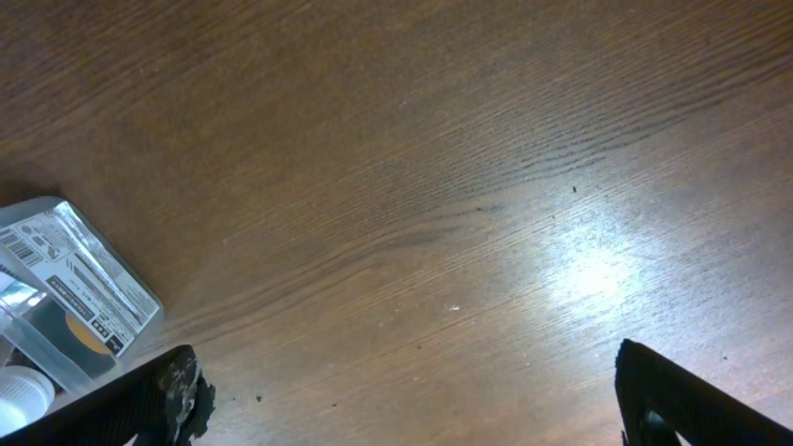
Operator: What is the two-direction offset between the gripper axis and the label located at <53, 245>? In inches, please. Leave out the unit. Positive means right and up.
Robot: (-7.7, -1.4)
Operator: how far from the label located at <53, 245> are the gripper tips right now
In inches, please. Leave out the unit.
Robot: 9.3
